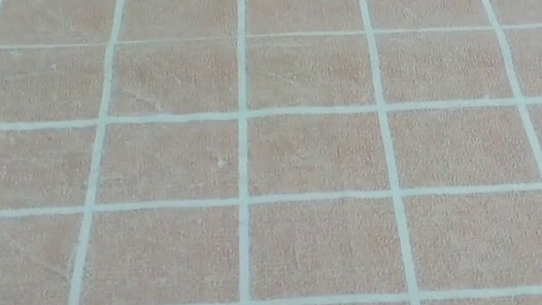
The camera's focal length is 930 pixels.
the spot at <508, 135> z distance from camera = 30.9 centimeters
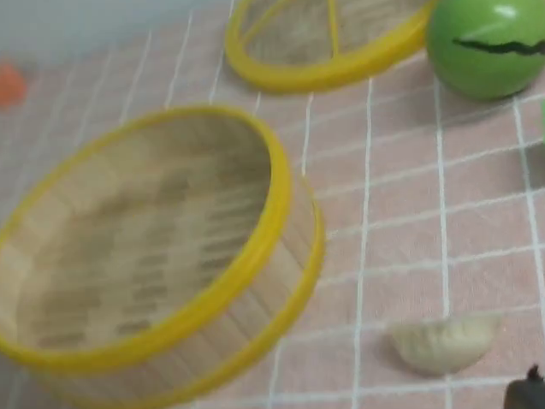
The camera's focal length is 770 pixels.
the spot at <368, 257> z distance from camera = 44.7 centimeters
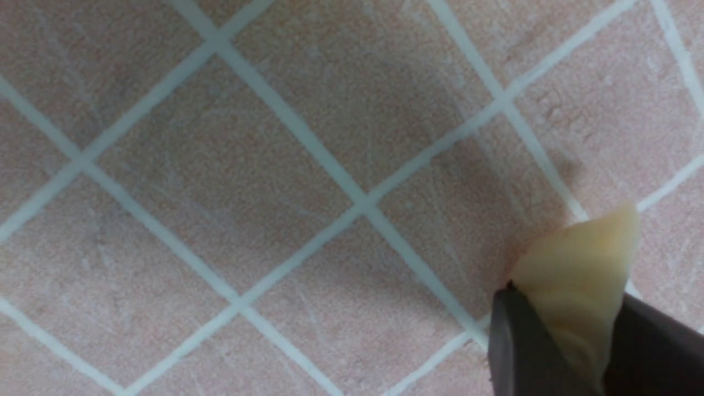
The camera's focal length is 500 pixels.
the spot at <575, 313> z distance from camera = 10.3 centimeters
